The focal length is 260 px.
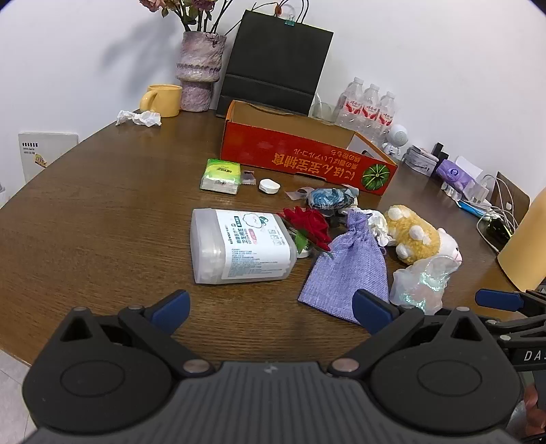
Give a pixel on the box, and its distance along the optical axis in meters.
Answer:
(300, 153), 0.410 meters

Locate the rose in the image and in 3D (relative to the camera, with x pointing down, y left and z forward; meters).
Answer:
(309, 226), at (-0.002, -0.035, 0.241)

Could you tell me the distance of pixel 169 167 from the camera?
356mm

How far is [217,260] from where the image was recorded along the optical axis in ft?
0.607

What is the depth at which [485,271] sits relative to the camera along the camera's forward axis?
36.7cm

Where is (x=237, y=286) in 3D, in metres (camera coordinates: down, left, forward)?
(0.050, 0.030, 0.218)

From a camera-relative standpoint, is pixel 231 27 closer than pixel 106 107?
Yes

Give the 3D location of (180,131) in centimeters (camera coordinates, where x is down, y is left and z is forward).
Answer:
(-21.0, 19.8, 49.9)

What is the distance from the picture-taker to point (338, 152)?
1.349 feet

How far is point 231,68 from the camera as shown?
579 millimetres

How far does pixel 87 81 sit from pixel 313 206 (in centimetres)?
92.5

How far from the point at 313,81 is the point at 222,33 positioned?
1.065 feet

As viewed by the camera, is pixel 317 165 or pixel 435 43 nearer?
pixel 317 165

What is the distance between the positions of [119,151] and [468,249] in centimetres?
70.0

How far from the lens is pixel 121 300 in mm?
173

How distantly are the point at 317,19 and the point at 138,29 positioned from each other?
0.574m

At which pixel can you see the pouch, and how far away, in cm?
[345, 269], 24.5 cm

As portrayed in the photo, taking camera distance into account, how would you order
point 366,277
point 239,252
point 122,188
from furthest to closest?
point 122,188 > point 366,277 > point 239,252

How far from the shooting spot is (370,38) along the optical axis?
61.0 cm

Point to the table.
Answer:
(102,204)

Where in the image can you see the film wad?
(418,283)

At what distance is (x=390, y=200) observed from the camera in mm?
480
